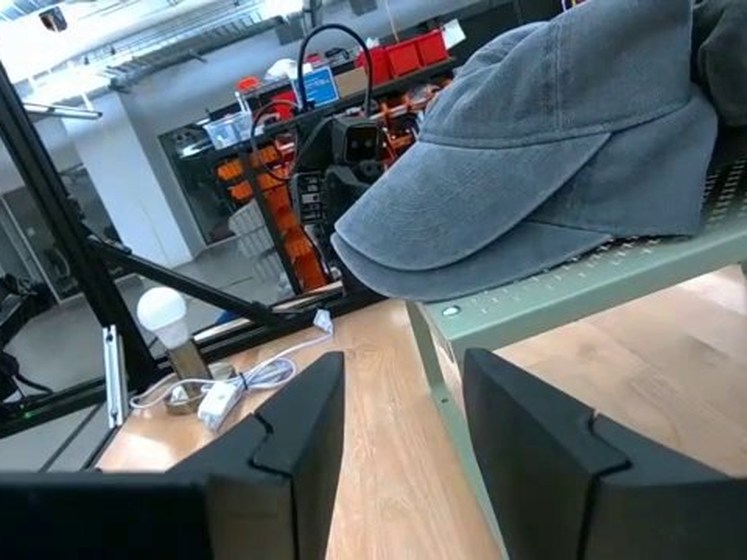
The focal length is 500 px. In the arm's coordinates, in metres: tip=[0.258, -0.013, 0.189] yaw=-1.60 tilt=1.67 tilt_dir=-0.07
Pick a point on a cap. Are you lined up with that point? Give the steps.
Cap: at (539, 142)
Going straight down, the gripper lands: below the image
Gap right in the image: about 0.092 m
Gap up in the image: about 0.150 m
Image right, in the arm's axes = (cos(yaw), sin(yaw)) = (cos(-1.60), sin(-1.60)) = (-0.029, -1.000)
Image up, in the arm's axes = (-sin(yaw), cos(yaw)) = (1.000, -0.029)
Move = gap right * image right + gap up * image up = 0.092 * (-0.029, -1.000) + 0.150 * (1.000, -0.029) = (0.147, -0.096) m
Goal = tip + move = (0.258, -0.013) + (0.147, -0.096) = (0.405, -0.109) m
Distance to move = sqrt(0.147^2 + (-0.096)^2) = 0.176 m
Lined up (within 0.02 m)? 0.176 >= 0.02, so no
